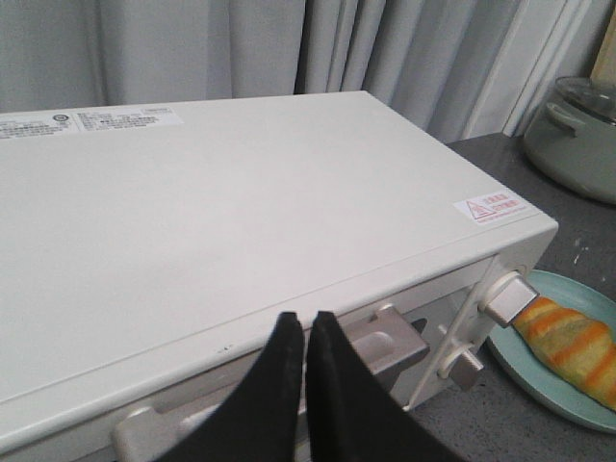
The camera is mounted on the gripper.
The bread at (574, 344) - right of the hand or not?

Yep.

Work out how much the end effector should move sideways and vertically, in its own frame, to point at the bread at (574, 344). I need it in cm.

Right: 25.1 centimeters and down: 20.0 centimeters.

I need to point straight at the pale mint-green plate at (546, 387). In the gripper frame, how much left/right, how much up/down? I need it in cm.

Right: 22.2 centimeters and down: 23.3 centimeters.

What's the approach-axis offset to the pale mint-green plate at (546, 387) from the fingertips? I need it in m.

0.255 meters.

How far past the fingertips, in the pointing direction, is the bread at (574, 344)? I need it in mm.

274 millimeters.

